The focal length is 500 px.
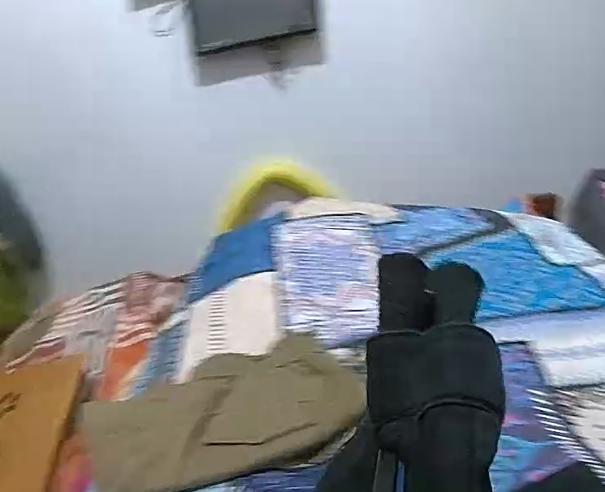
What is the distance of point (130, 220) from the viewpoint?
5.573 ft

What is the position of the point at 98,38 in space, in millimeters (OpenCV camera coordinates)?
(-716, -710, 1487)

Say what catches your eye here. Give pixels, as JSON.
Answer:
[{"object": "black pants", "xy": [435, 402]}]

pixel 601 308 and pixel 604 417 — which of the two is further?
pixel 601 308

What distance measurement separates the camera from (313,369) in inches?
22.12

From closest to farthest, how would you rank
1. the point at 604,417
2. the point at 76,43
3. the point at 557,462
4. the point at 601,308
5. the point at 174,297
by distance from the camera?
the point at 557,462 < the point at 604,417 < the point at 601,308 < the point at 174,297 < the point at 76,43

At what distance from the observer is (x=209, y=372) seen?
1.959ft

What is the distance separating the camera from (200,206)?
1.71 meters

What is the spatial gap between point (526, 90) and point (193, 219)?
4.135 feet

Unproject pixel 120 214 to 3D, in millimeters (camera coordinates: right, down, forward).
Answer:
(-647, -130, 1688)

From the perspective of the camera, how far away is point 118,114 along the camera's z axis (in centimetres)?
157.9

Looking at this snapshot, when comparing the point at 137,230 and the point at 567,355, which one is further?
the point at 137,230

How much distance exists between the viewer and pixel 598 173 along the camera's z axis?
1.70m

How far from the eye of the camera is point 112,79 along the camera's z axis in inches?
60.55

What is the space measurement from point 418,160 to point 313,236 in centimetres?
96.2

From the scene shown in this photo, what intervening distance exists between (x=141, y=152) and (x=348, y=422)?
4.575 ft

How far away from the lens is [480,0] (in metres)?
1.51

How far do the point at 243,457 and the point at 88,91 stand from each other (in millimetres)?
1477
